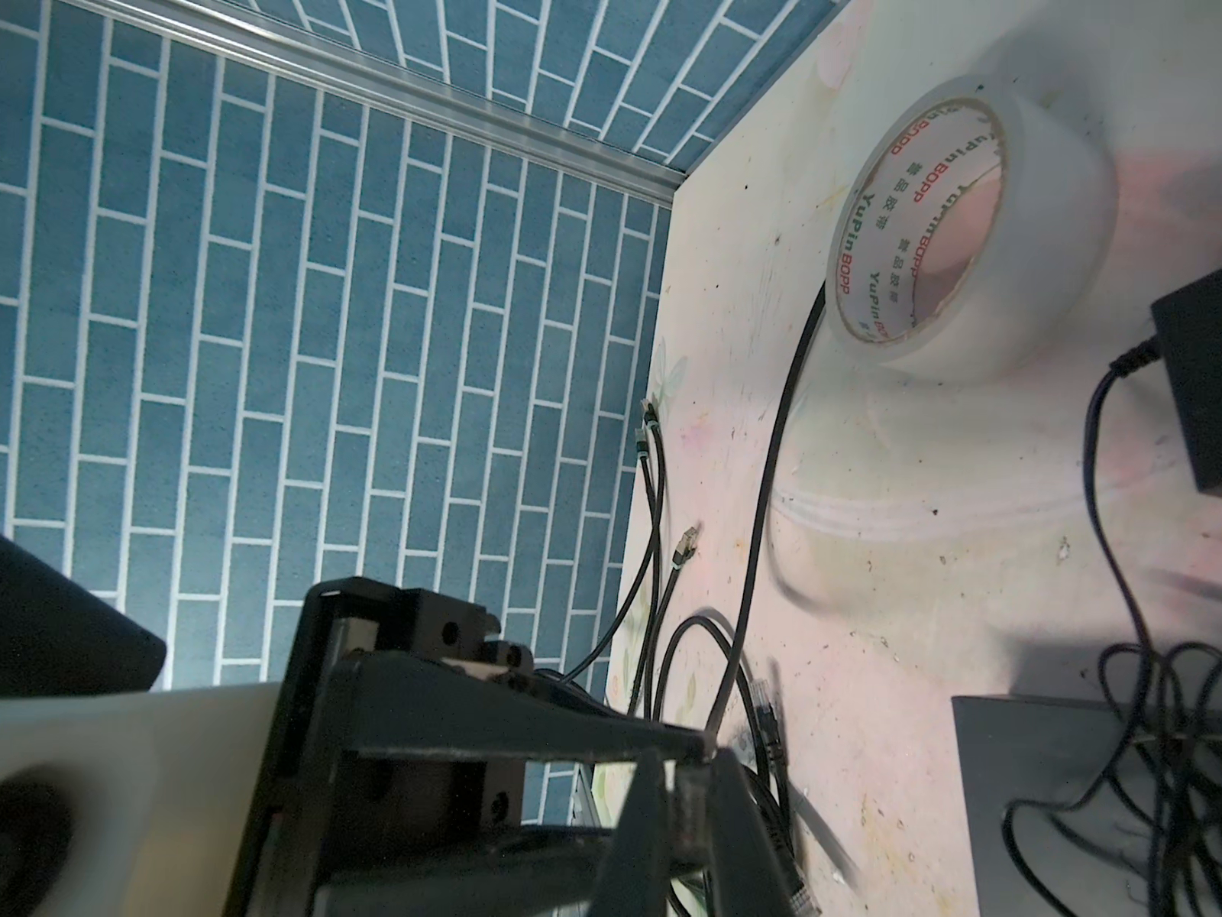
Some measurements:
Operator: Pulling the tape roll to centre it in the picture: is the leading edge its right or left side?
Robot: left
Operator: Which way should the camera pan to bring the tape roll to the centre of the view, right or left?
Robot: right
